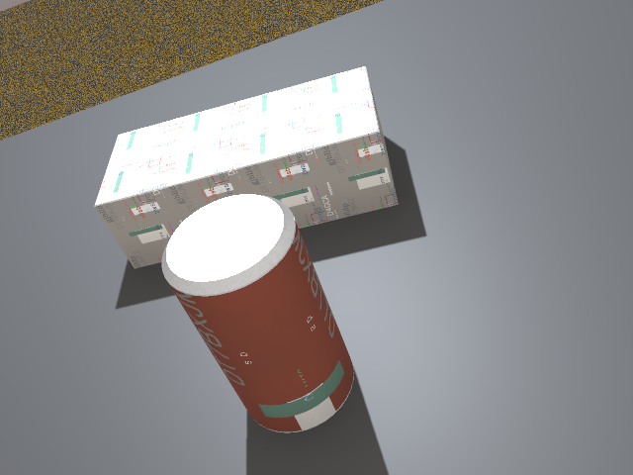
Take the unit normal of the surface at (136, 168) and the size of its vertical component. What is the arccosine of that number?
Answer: Around 0°.
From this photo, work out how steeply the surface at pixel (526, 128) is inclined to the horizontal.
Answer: Around 0°.
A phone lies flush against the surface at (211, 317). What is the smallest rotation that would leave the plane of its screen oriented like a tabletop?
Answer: Around 90°.
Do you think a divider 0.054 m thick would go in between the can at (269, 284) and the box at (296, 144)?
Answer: Yes.
